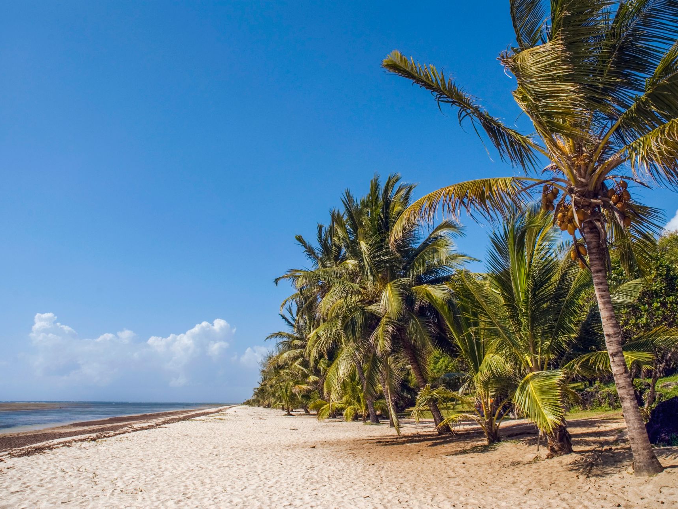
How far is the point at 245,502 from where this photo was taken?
598 cm

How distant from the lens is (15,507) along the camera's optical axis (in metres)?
6.09

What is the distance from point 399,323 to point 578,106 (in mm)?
7271

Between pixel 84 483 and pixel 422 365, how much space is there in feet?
27.5

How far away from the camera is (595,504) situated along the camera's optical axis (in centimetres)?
481

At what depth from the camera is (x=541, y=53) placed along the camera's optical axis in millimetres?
5243

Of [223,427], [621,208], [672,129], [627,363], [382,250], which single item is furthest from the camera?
[223,427]

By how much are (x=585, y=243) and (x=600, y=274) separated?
0.48 meters

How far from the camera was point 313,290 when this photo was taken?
16953mm

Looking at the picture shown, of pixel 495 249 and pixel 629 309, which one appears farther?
pixel 629 309

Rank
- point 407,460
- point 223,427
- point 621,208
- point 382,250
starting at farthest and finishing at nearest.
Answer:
point 223,427, point 382,250, point 407,460, point 621,208

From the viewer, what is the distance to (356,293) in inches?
493

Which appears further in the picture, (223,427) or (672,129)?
(223,427)

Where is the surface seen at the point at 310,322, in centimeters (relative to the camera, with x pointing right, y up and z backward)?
(-134, -328, -2026)

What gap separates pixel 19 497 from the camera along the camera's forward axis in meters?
6.67

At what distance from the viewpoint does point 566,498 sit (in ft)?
17.0

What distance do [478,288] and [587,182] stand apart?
291 centimetres

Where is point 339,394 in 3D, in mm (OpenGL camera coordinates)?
(10, -4302, -12811)

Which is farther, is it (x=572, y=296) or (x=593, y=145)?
(x=572, y=296)

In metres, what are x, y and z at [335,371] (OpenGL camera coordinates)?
(-0.08, -3.47, -12.38)

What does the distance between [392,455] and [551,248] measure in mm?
5671

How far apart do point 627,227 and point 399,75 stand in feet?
13.4

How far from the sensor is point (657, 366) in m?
11.6
